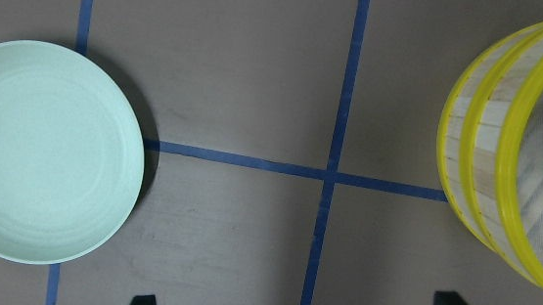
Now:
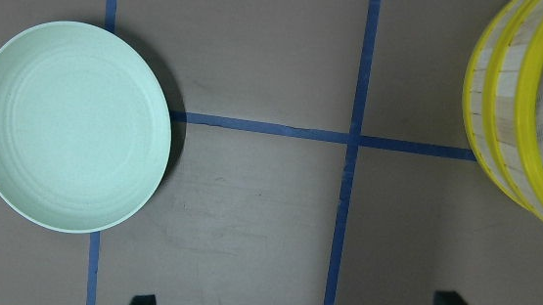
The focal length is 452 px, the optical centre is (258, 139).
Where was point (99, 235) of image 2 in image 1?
[59, 266]
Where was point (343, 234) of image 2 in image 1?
[316, 270]
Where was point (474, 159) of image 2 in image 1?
[445, 200]
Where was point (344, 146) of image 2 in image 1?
[321, 182]
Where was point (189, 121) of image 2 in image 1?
[162, 150]
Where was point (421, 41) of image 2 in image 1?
[400, 83]
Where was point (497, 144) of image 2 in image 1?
[474, 192]
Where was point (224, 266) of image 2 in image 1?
[193, 300]
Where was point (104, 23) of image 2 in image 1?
[75, 45]
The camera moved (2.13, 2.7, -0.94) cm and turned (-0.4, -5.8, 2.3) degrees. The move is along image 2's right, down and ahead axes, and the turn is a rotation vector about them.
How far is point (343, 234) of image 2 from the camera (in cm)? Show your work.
Same point in image 1: (316, 270)
Lens distortion: small
Corrected for the turn = (316, 270) rotated by (0.4, 5.8, -2.3) degrees = (368, 266)
Parallax in y = 266 - 234 = 32 px
Pixels from centre = 266 - 139 = 127 px
Depth = (focal length * move down - pixels from centre * move ahead) / parallax = (452 * 2.7 - 127 * (-0.94)) / 32 = (1220.4 - (-119.38)) / 32 = 1339.78 / 32 = 41.9 cm
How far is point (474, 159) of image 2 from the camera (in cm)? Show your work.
Same point in image 1: (445, 200)
Lens distortion: small
Corrected for the turn = (445, 200) rotated by (0.4, 5.8, -2.3) degrees = (503, 191)
Parallax in y = 191 - 159 = 32 px
Pixels from centre = 191 - 139 = 52 px
Depth = (focal length * move down - pixels from centre * move ahead) / parallax = (452 * 2.7 - 52 * (-0.94)) / 32 = (1220.4 - (-48.88)) / 32 = 1269.28 / 32 = 39.7 cm
